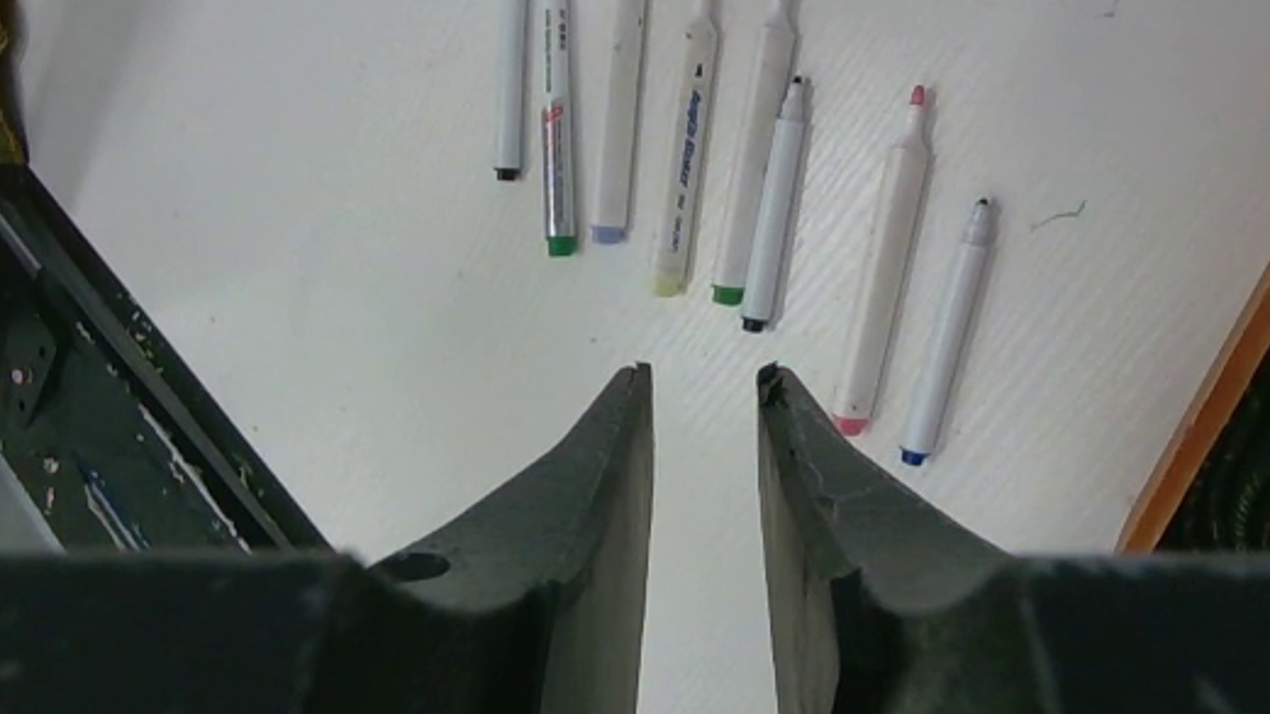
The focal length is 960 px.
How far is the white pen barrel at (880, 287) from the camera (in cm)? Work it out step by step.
True size ~ 8.8 cm
Opposite edges: (852, 422), (910, 148)
Size in the image = sqrt((910 - 852)**2 + (422 - 148)**2) = 280 px
Depth = focal length * true size / size in the image = 960 * 8.8 / 280 = 30.2 cm
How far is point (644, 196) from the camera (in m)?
0.34
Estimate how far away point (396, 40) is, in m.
0.40
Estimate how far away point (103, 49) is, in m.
0.50
